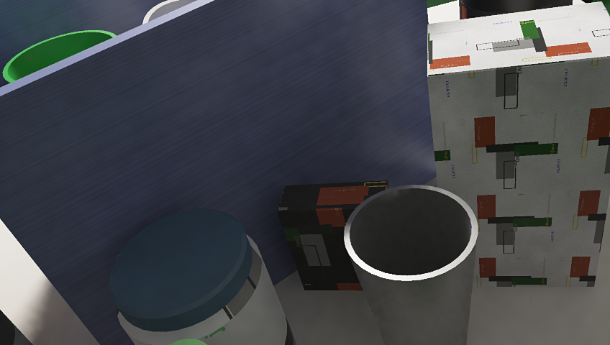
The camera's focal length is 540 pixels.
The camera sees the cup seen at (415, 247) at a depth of 32.7 cm.
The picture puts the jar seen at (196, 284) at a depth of 27.7 cm.
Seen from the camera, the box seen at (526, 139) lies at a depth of 29.1 cm.
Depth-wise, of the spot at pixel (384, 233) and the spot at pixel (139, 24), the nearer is the spot at pixel (384, 233).
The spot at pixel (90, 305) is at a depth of 33.4 cm.
